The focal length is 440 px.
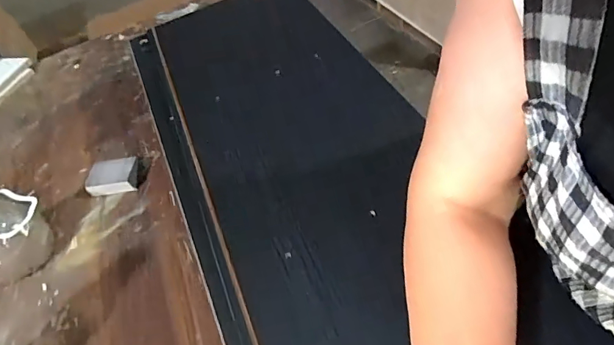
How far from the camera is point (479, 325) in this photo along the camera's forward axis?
291 mm

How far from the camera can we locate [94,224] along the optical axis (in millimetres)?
628

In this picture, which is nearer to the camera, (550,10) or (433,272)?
(550,10)

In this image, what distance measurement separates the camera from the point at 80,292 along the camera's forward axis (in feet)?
1.82

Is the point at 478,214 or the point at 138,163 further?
the point at 138,163

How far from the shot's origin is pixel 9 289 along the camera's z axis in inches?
22.72

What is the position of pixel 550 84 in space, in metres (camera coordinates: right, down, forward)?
(0.125, -0.045, 0.216)

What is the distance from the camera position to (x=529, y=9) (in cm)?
19.7

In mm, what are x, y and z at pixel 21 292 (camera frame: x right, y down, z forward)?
(-358, 150, 572)

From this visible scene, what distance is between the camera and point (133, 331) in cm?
50.6

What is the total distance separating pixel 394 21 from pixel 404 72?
13.97 inches

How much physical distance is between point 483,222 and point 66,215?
1.863 feet

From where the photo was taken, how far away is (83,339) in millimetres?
519

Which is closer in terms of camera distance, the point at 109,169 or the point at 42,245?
the point at 42,245

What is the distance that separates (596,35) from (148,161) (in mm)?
627

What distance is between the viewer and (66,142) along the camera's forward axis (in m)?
0.75

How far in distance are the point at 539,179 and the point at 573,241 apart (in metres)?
0.05

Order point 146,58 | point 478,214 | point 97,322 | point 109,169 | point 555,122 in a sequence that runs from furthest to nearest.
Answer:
1. point 146,58
2. point 109,169
3. point 97,322
4. point 478,214
5. point 555,122

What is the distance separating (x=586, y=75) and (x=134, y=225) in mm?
565

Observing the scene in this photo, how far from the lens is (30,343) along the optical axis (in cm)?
53.2

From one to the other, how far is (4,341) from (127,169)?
0.25 meters

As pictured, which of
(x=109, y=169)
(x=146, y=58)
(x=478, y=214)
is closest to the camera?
(x=478, y=214)

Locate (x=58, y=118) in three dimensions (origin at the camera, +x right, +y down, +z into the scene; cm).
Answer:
(-43.7, -9.7, 78.8)
